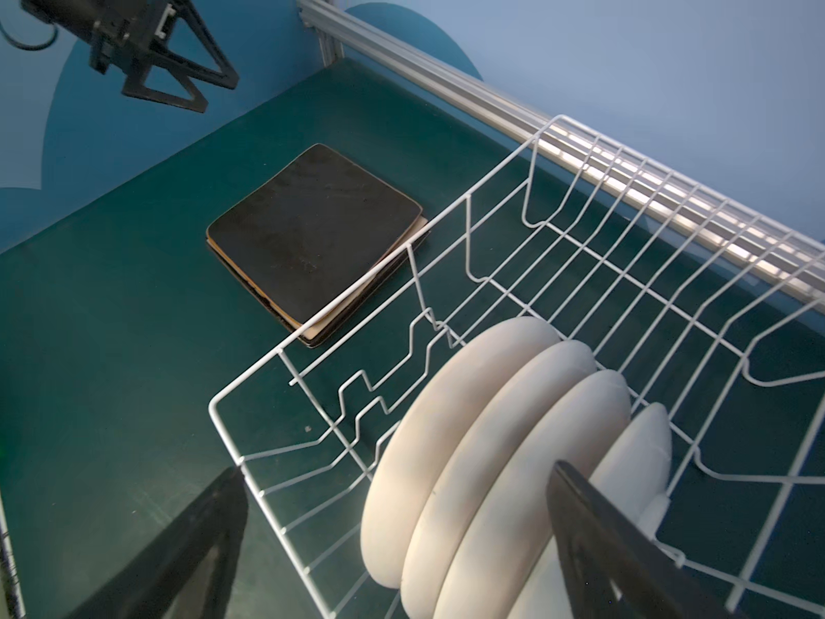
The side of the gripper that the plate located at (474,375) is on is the right.
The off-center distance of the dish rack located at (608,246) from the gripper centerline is 10.5 inches right.
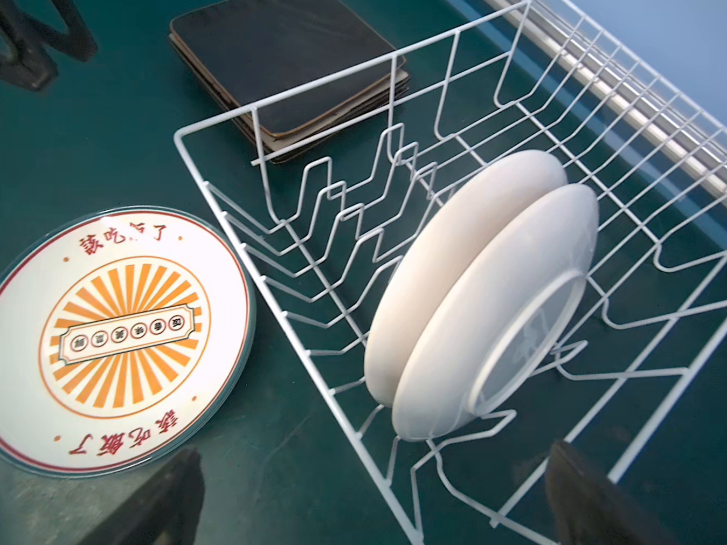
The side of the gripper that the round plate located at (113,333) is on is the left.
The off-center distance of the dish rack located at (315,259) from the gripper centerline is 2.0 inches left.
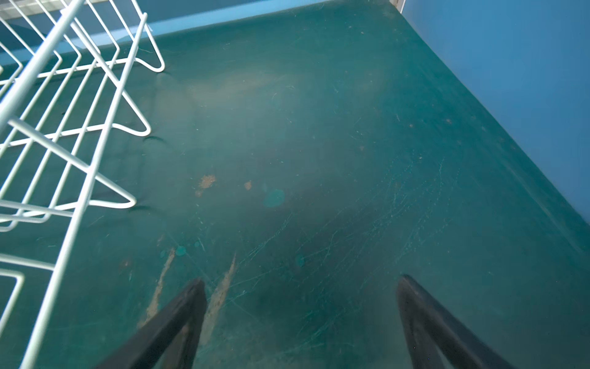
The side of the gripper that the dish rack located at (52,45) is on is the left.
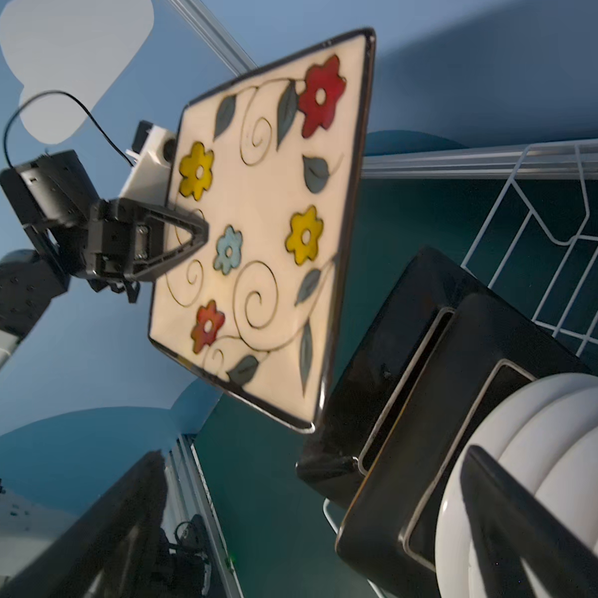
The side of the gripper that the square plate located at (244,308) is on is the left.
